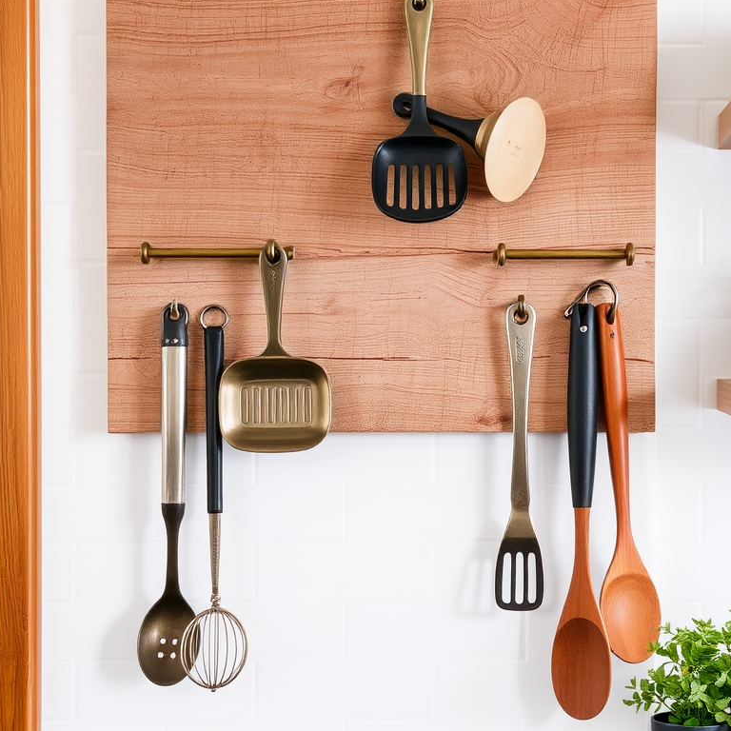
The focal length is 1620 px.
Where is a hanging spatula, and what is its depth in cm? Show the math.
Pixel: (520, 525)
Endpoints: (520, 607), (522, 296)
Size in the image = √((522 − 520)² + (607 − 296)²) = 311 px
True size ≈ 24.6 cm
Depth = focal length × true size / size in the image = 1620 × 24.6 / 311 = 128.1 cm
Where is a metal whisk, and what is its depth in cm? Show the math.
Pixel: (213, 624)
Endpoints: (213, 305), (213, 690)
Size in the image = 690 − 305 = 385 px
True size ≈ 30.8 cm
Depth = focal length × true size / size in the image = 1620 × 30.8 / 385 = 129.6 cm
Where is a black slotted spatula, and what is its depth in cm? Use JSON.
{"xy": [419, 148], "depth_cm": 125.5}
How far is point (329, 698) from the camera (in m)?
1.298
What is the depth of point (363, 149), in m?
1.282
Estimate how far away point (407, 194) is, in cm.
125.3
